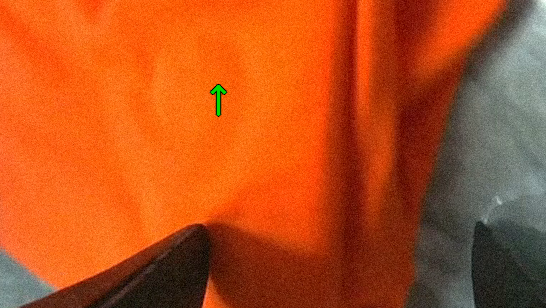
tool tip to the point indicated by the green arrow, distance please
5.0 cm.

